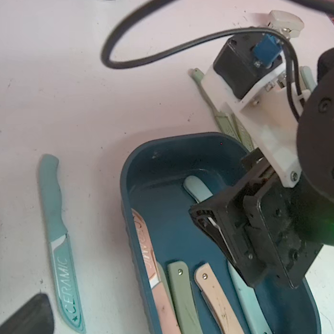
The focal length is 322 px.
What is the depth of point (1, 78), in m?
0.378
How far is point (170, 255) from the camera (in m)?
0.347
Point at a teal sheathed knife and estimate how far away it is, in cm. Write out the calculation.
Pixel: (62, 246)
Endpoints: (45, 155), (73, 330)
Span in the image = √((73 − 45)² + (330 − 155)²) = 177 px
True span ≈ 16.4 cm
Distance = focal length × true span ÷ span in the image = 322 × 16.4 ÷ 177 = 29.8 cm
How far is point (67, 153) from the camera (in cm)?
36.4
